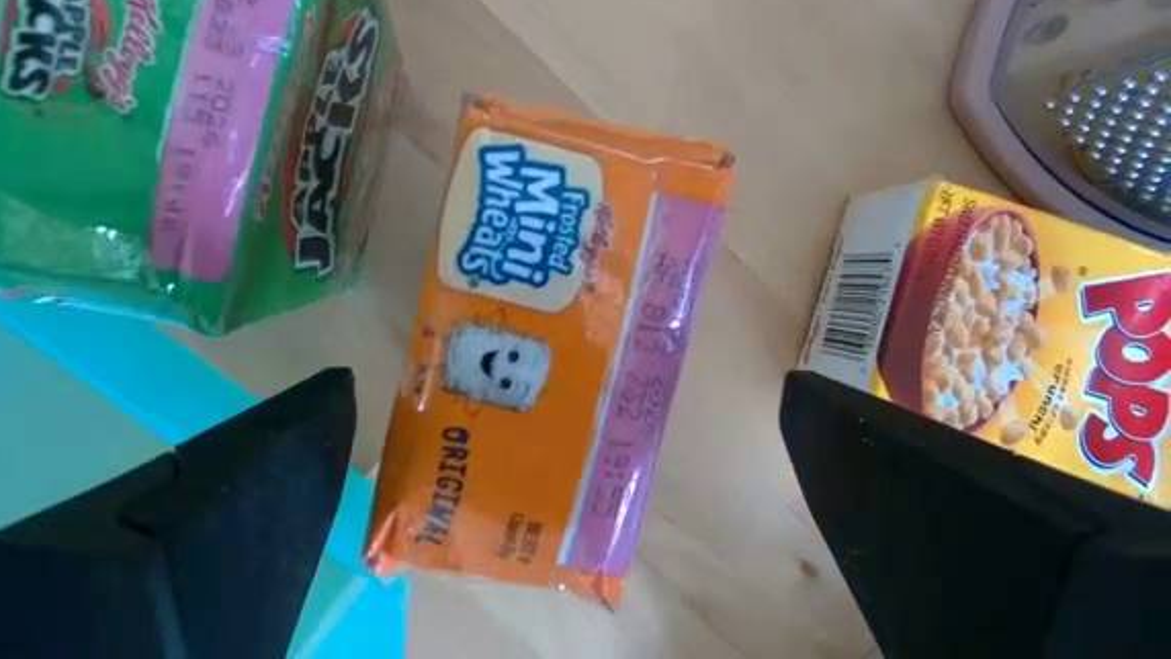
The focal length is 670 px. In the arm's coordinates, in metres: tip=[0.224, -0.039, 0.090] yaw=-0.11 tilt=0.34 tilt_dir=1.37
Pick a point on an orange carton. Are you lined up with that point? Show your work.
Orange carton: pixel (537, 404)
Going straight down, the gripper lands at: (577, 399)
Error right in the image: about -0.008 m
Error up in the image: about 0.003 m
Image right, in the arm's axes = (cos(yaw), sin(yaw)) = (cos(-0.11), sin(-0.11)) = (0.994, -0.110)
Image up, in the arm's axes = (-sin(yaw), cos(yaw)) = (0.110, 0.994)
Move = error right * image right + error up * image up = -0.008 * (0.994, -0.110) + 0.003 * (0.110, 0.994) = (-0.008, 0.004) m
Target = tip + move = (0.224, -0.039) + (-0.008, 0.004) = (0.216, -0.035) m
Distance to move = sqrt((-0.008)^2 + 0.004^2) = 0.009 m
Lined up (within 0.02 m)? 0.009 < 0.02, so yes
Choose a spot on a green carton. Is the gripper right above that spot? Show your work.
Green carton: pixel (170, 117)
Going straight down, the gripper lands at: (577, 399)
Error right in the image: about -0.057 m
Error up in the image: about 0.041 m
Image right, in the arm's axes = (cos(yaw), sin(yaw)) = (cos(-0.11), sin(-0.11)) = (0.994, -0.110)
Image up, in the arm's axes = (-sin(yaw), cos(yaw)) = (0.110, 0.994)
Move = error right * image right + error up * image up = -0.057 * (0.994, -0.110) + 0.041 * (0.110, 0.994) = (-0.052, 0.047) m
Target = tip + move = (0.224, -0.039) + (-0.052, 0.047) = (0.172, 0.008) m
Distance to move = sqrt((-0.052)^2 + 0.047^2) = 0.070 m
Lined up (within 0.02 m)? 0.070 >= 0.02, so no
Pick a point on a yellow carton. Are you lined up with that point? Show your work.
Yellow carton: pixel (1008, 340)
Going straight down, the gripper lands at: (577, 399)
Error right in the image: about 0.124 m
Error up in the image: about 0.003 m
Image right, in the arm's axes = (cos(yaw), sin(yaw)) = (cos(-0.11), sin(-0.11)) = (0.994, -0.110)
Image up, in the arm's axes = (-sin(yaw), cos(yaw)) = (0.110, 0.994)
Move = error right * image right + error up * image up = 0.124 * (0.994, -0.110) + 0.003 * (0.110, 0.994) = (0.124, -0.011) m
Target = tip + move = (0.224, -0.039) + (0.124, -0.011) = (0.348, -0.050) m
Distance to move = sqrt(0.124^2 + (-0.011)^2) = 0.124 m
Lined up (within 0.02 m)? 0.124 >= 0.02, so no
